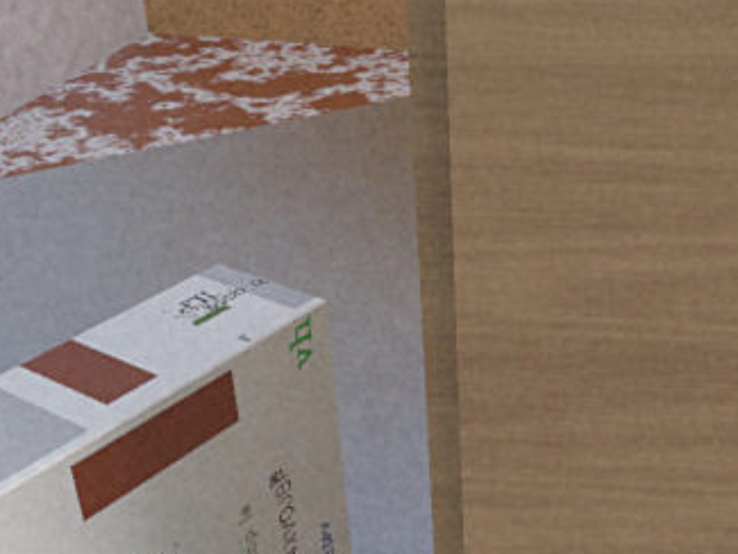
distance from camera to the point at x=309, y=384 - 0.441 m
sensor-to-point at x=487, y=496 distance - 0.280 m
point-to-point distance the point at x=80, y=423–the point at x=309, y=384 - 0.093 m
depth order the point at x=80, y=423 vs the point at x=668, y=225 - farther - the point at x=80, y=423
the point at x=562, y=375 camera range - 0.261 m
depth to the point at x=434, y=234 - 0.255 m
